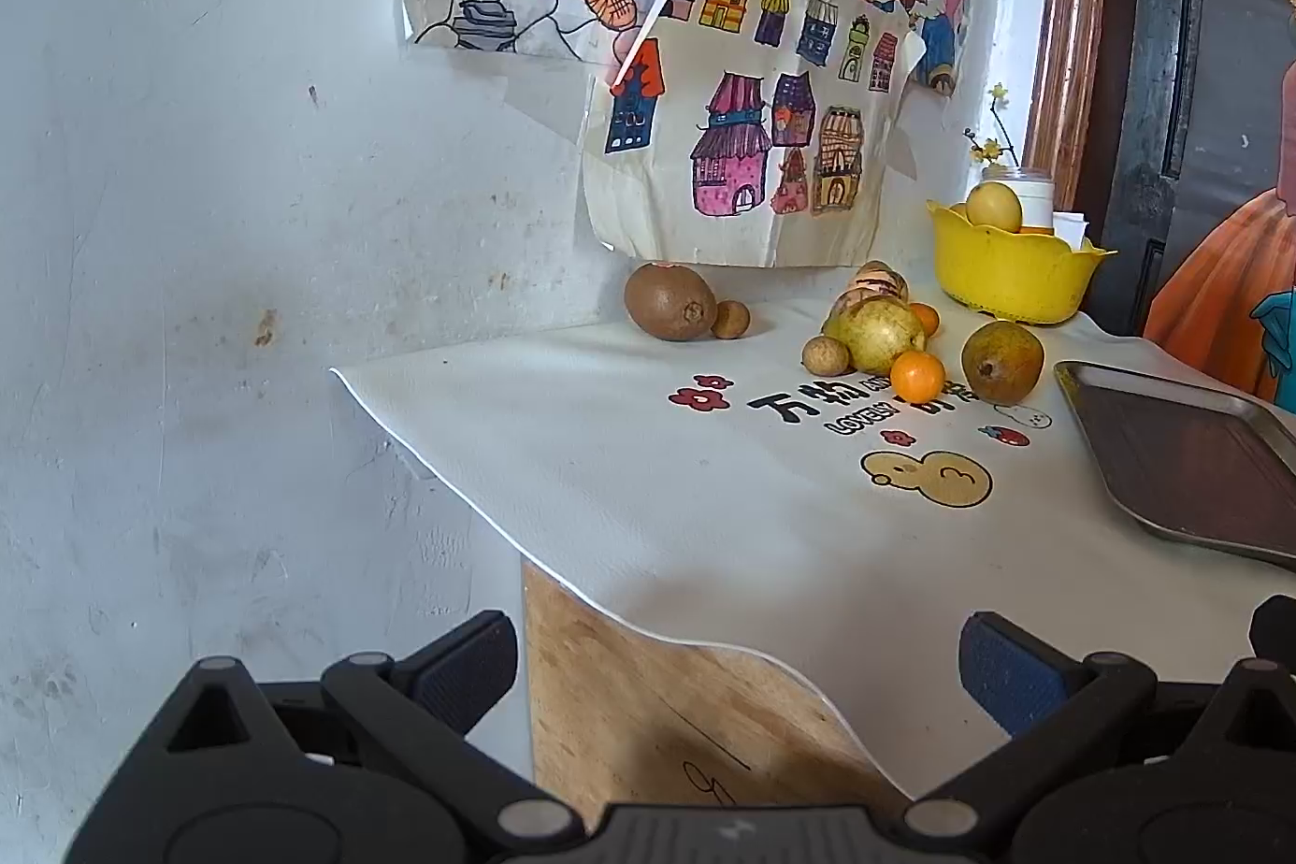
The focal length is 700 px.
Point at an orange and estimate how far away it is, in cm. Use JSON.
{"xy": [915, 377], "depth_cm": 40.0}
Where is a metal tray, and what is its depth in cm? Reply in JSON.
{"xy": [1201, 465], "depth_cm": 38.5}
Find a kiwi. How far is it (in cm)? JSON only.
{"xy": [671, 300], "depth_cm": 42.6}
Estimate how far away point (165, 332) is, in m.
0.25
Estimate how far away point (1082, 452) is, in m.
0.38
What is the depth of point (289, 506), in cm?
33.6
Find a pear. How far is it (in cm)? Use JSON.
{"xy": [879, 330], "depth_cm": 42.1}
